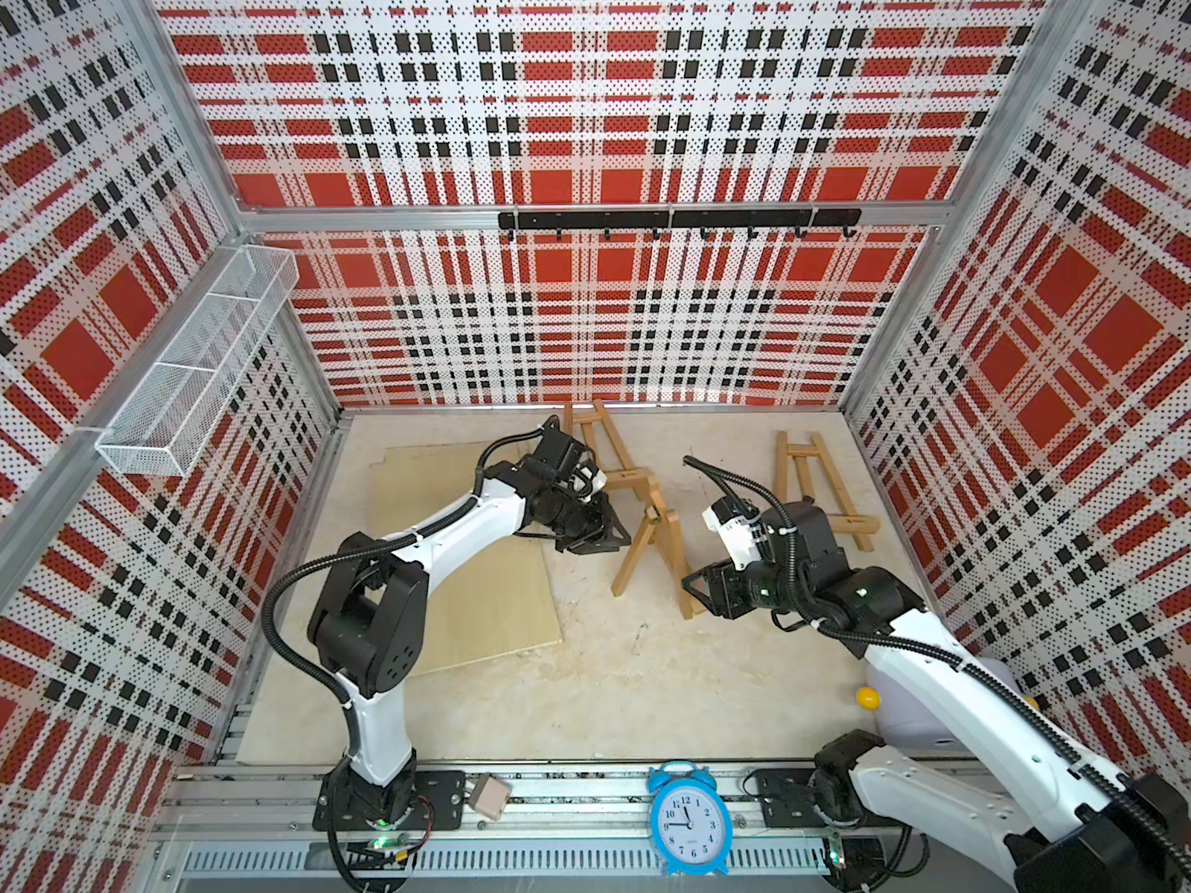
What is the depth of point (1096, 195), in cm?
69.0
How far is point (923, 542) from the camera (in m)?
1.03
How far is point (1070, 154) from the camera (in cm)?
72.5
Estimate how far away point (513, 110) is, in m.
0.80
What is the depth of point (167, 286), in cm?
77.3
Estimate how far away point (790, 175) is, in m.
0.88
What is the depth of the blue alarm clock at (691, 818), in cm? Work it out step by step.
Edges: (652, 823), (730, 814)
Actual size ≈ 10.1 cm
Apparent size = √((730 - 652)² + (823 - 814)²) = 79 px
Focal length ≈ 550 px
Distance from the camera = focal length · actual size / apparent size = 550 · 10.1 / 79 = 70.3 cm
